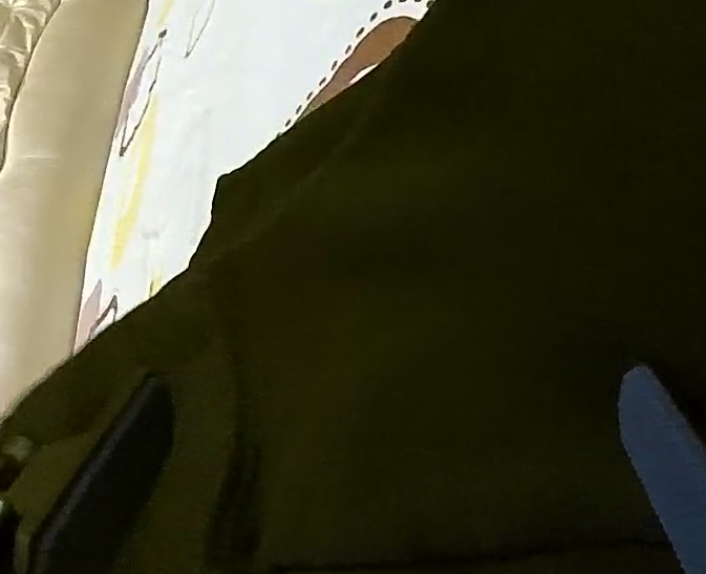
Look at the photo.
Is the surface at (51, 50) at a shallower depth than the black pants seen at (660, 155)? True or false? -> false
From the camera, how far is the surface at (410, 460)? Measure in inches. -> 6.1 inches
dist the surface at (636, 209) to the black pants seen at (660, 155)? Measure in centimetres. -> 1.1 centimetres
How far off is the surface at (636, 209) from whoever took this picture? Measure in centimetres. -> 11.4 centimetres
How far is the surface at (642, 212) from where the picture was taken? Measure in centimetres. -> 11.3 centimetres
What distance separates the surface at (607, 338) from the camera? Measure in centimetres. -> 11.9 centimetres
